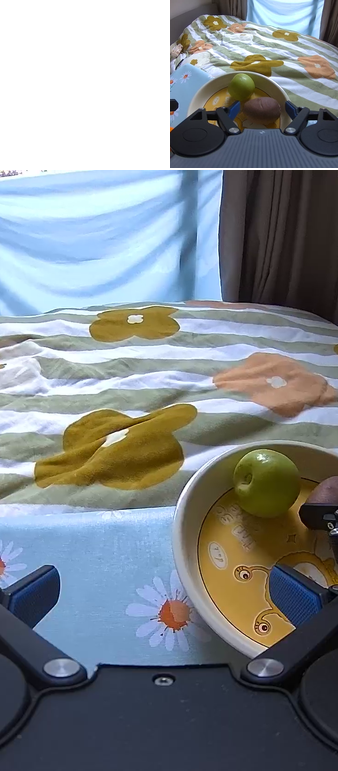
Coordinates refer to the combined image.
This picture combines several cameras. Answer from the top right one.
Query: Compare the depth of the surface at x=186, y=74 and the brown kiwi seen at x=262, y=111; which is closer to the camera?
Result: The brown kiwi seen at x=262, y=111.
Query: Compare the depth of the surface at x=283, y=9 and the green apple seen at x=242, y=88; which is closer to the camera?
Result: The green apple seen at x=242, y=88.
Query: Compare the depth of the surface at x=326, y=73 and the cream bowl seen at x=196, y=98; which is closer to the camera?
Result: The cream bowl seen at x=196, y=98.
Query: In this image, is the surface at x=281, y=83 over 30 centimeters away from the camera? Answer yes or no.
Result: Yes.
